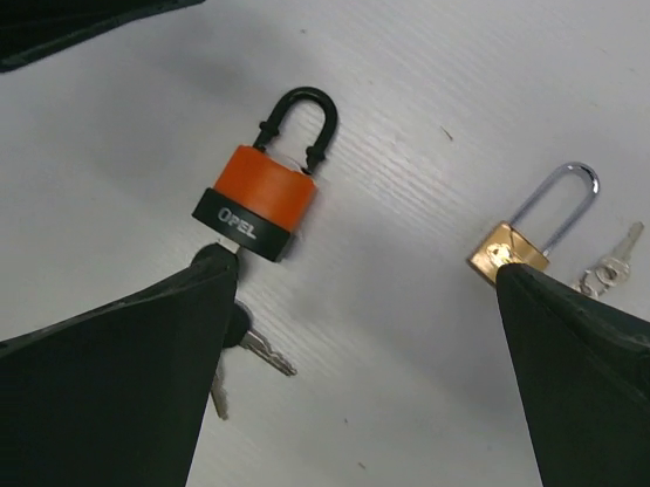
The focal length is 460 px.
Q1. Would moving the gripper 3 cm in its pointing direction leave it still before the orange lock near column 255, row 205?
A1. Yep

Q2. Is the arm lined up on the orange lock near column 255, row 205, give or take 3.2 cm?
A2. Nope

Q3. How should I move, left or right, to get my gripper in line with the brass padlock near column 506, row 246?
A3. Right

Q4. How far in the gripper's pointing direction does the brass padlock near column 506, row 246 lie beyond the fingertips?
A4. Around 0.048 m

